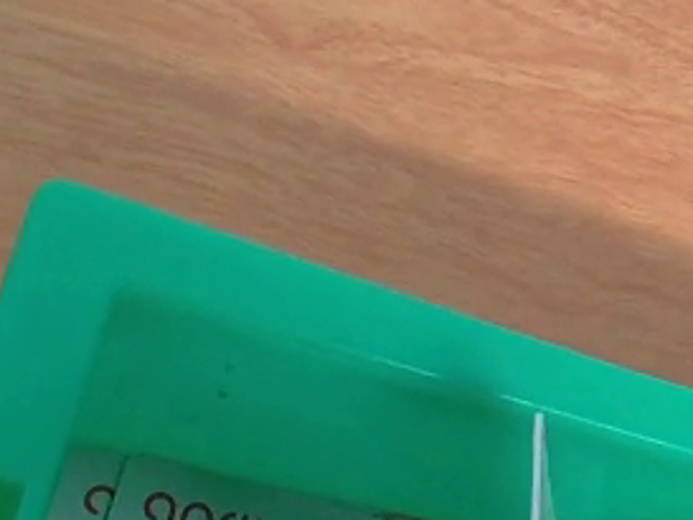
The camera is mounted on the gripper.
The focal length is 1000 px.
**Report the point-to-point distance between the point at x=242, y=64 and the point at x=536, y=257. In inches, please.**
3.0

**Given the point at x=376, y=488 and the point at x=331, y=1, return the one farther from the camera.**
point at x=331, y=1

**quick q: the point at x=536, y=257 under 4 inches from the cam? (Y/N)**
N

**Which is further off, the point at x=120, y=490 or the point at x=242, y=64?**
point at x=242, y=64

**Let me know whether the point at x=69, y=153 is farther from the camera than 10 inches. (Y/N)**
N

